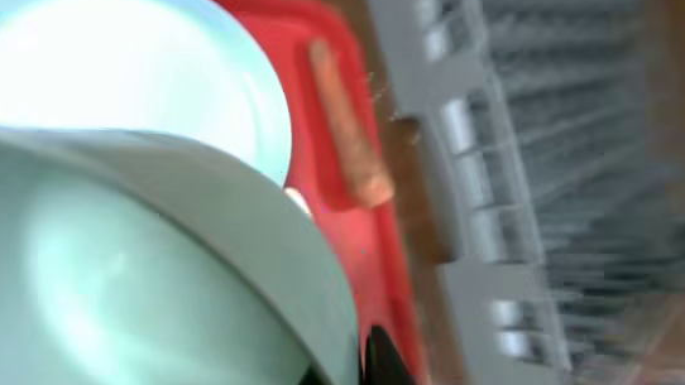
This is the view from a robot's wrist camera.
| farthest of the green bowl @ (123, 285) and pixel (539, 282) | pixel (539, 282) |
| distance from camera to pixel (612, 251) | 23.5 in |
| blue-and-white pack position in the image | no blue-and-white pack in view |
